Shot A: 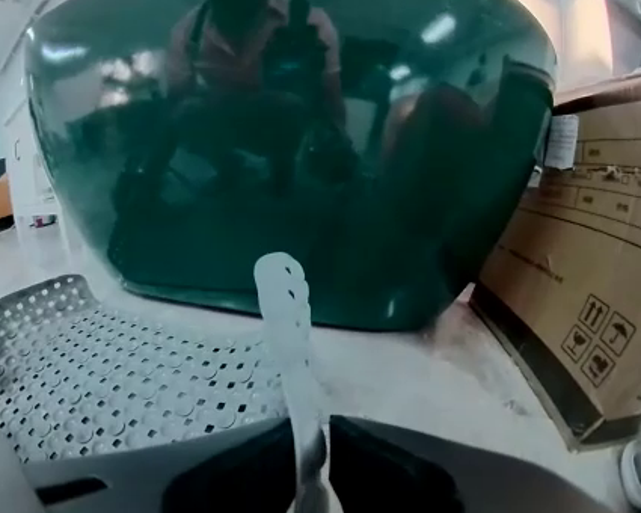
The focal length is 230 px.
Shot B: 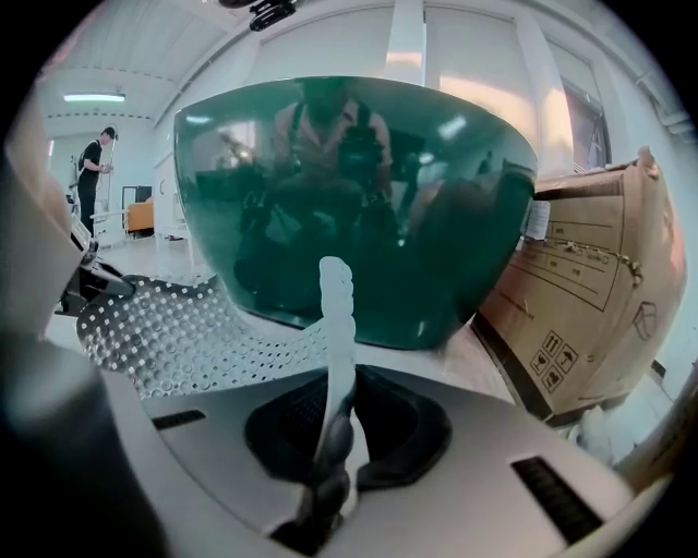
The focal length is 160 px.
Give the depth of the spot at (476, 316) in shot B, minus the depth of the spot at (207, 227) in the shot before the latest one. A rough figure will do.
205 millimeters
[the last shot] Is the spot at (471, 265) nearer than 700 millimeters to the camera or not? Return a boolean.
True
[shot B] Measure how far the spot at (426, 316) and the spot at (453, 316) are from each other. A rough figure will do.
72 millimeters
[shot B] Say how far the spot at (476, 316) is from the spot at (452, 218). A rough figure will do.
473 millimeters
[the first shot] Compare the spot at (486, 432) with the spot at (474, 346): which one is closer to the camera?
The spot at (486, 432)
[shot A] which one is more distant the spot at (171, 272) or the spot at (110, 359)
The spot at (171, 272)
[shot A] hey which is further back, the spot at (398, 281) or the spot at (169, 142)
The spot at (398, 281)
